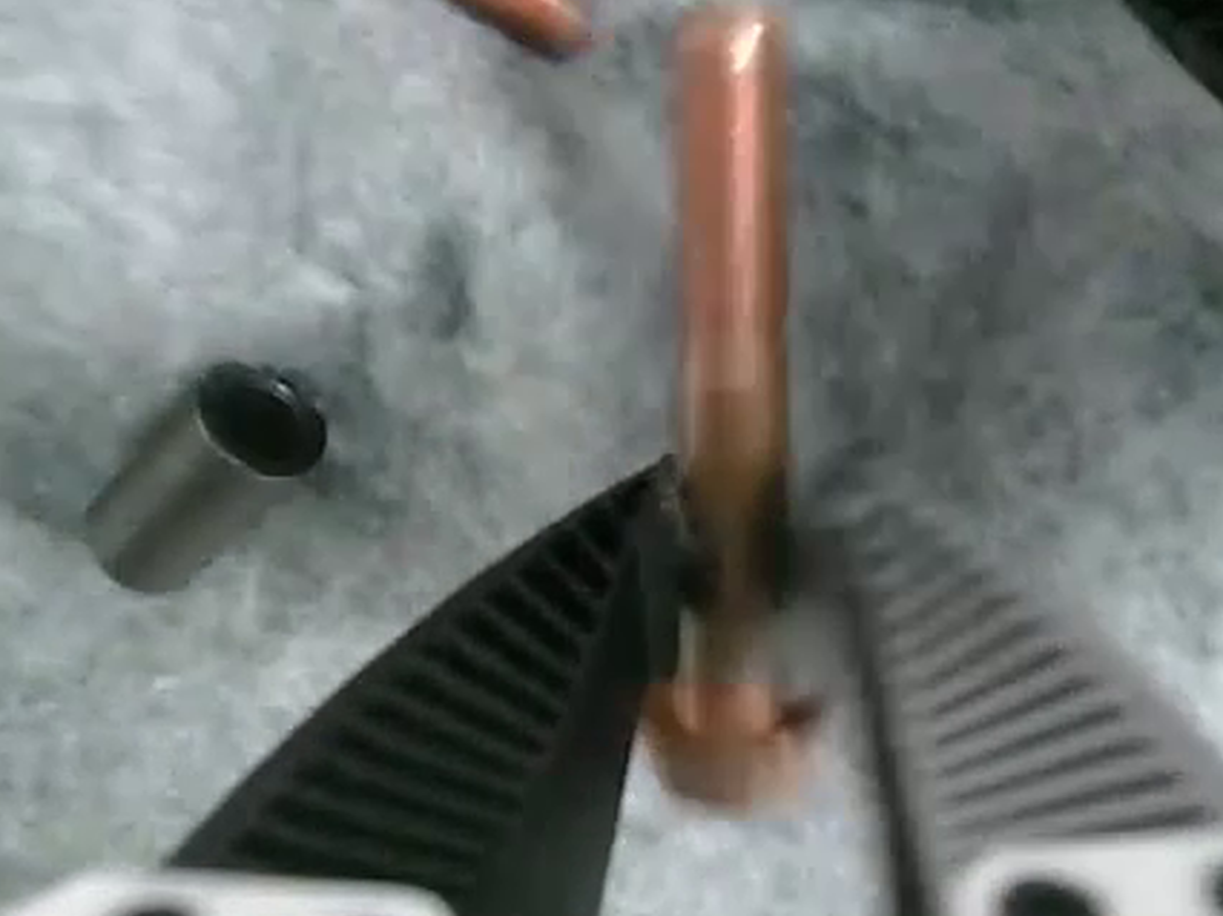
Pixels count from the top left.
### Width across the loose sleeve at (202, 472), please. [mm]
About 18 mm.

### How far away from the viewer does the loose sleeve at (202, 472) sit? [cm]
Looks like 17.2 cm.

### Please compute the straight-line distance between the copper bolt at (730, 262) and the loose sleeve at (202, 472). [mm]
Estimated: 88 mm.

